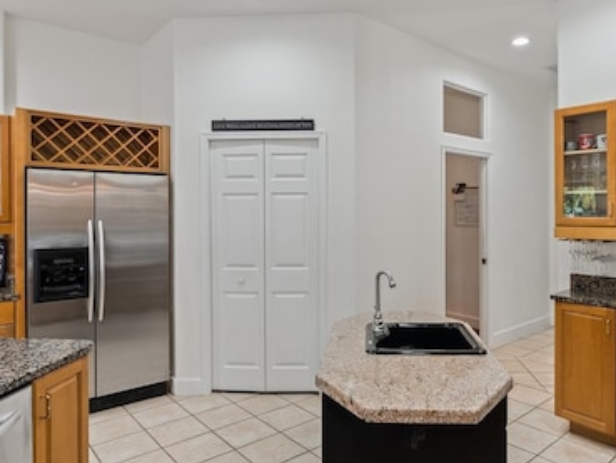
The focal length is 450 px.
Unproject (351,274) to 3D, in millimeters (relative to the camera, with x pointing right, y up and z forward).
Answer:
(377, -353, 3698)

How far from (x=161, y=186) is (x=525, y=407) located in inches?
134

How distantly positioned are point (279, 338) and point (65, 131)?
2.40m

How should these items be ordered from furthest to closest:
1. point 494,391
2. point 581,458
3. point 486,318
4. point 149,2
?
point 486,318 > point 149,2 > point 581,458 > point 494,391

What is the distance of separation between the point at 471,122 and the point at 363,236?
2139 millimetres

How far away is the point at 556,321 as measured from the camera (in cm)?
292

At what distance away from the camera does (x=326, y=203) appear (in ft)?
12.2

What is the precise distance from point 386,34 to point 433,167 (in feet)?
4.23

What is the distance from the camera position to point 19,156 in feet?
11.6

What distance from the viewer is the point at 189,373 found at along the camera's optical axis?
13.0ft

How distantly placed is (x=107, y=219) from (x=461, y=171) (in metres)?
3.88

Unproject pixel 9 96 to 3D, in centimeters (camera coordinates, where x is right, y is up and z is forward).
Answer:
(-248, 115, 409)

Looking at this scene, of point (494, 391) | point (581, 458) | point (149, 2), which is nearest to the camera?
point (494, 391)

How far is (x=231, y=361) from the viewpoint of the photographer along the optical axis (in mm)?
3913

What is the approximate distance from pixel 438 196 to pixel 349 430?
3.05 m

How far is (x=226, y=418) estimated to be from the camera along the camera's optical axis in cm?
344

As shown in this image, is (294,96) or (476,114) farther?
(476,114)

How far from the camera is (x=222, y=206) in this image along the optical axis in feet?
12.7

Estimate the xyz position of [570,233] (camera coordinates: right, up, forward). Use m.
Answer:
(1.84, -0.01, 2.96)

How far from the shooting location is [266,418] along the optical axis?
3.40 metres

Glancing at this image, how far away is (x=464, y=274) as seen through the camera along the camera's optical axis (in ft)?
17.6

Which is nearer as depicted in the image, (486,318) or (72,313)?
(72,313)

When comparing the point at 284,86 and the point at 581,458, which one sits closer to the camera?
the point at 581,458
